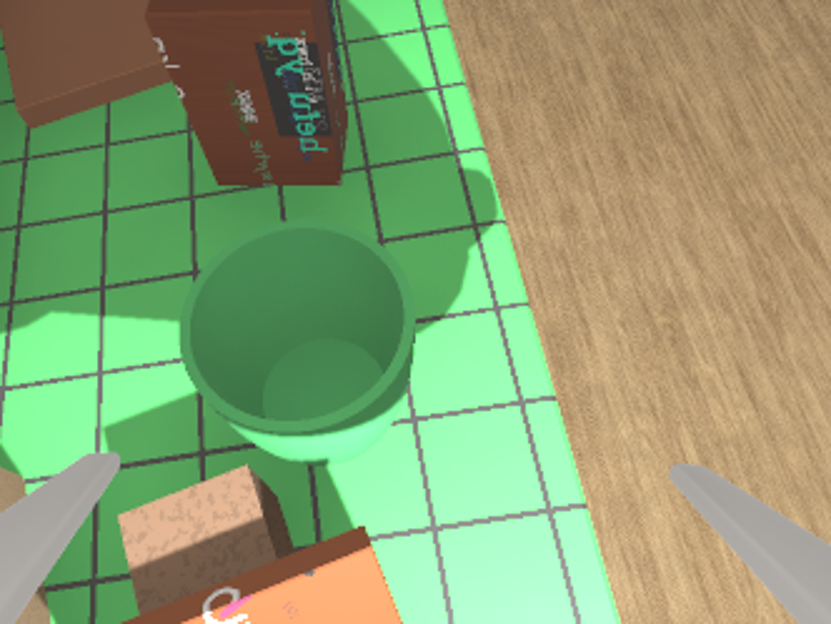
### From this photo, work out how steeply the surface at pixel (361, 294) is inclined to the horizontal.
84°

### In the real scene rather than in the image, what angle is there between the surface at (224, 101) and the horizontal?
90°

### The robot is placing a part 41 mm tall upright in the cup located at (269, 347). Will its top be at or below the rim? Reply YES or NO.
YES

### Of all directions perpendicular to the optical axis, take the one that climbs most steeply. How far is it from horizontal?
28°

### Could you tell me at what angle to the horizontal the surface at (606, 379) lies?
0°

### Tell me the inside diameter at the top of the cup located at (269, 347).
62 mm

